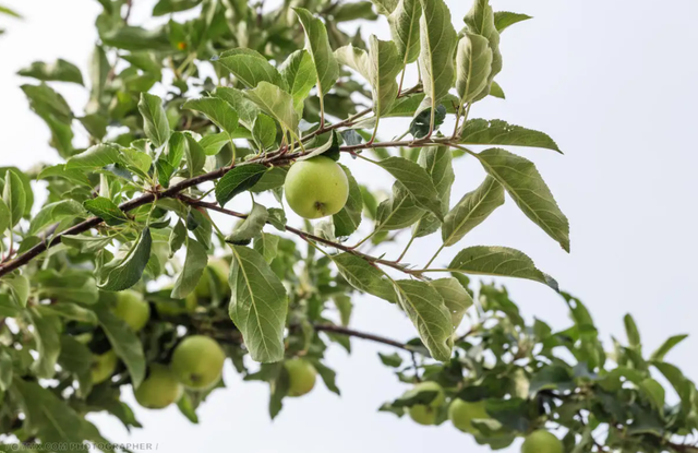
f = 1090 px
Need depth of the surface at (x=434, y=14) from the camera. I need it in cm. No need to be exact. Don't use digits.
seventy-seven centimetres

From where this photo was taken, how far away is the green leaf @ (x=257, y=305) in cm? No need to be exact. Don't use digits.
eighty-six centimetres

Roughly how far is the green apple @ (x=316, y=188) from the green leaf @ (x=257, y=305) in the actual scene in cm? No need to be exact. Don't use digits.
fourteen centimetres

